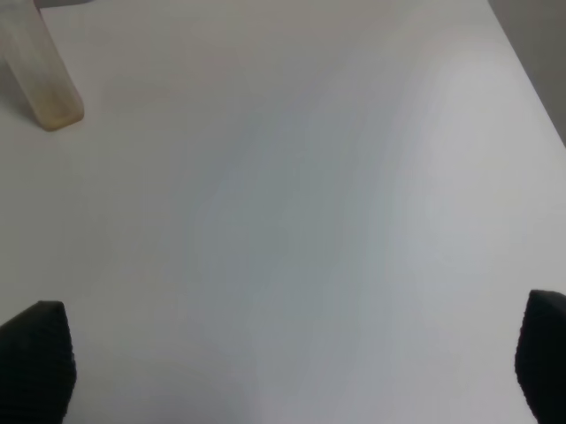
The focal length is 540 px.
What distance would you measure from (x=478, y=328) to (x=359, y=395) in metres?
0.101

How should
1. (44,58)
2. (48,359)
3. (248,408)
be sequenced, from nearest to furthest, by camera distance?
1. (48,359)
2. (248,408)
3. (44,58)

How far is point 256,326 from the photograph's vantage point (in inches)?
15.00

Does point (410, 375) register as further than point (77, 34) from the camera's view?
No

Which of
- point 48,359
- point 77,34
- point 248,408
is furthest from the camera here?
point 77,34

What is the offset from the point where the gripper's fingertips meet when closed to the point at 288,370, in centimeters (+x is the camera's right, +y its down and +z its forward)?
(0.0, 7.6, 24.2)

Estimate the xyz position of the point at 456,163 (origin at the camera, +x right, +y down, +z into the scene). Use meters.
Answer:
(0.154, -0.044, 0.484)

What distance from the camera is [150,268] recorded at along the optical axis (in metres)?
0.408

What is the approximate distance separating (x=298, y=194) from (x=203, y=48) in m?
0.225

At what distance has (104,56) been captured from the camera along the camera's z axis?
56.6 cm

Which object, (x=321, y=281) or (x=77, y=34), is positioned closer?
(x=321, y=281)

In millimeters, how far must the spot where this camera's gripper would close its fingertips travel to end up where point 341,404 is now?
249

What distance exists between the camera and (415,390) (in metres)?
0.355

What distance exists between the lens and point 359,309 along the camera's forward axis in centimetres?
39.1

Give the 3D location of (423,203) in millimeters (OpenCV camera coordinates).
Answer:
(116, -8, 455)

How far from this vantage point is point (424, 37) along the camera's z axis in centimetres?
60.4

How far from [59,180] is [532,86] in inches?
18.27

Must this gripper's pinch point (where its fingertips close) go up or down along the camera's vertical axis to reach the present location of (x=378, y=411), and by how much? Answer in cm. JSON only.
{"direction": "down", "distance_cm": 9.7}

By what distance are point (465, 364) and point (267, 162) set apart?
230 mm

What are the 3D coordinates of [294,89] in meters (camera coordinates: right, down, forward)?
(0.009, -0.124, 0.543)

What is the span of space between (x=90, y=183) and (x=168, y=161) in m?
0.067

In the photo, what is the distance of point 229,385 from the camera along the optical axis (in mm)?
355

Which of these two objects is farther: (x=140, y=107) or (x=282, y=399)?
(x=140, y=107)

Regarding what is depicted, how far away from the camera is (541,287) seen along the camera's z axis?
1.333 ft

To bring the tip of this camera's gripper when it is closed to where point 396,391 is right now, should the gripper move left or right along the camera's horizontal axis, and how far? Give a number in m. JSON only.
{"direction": "right", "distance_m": 0.071}

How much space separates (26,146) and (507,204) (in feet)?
1.376

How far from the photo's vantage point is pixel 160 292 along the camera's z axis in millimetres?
396
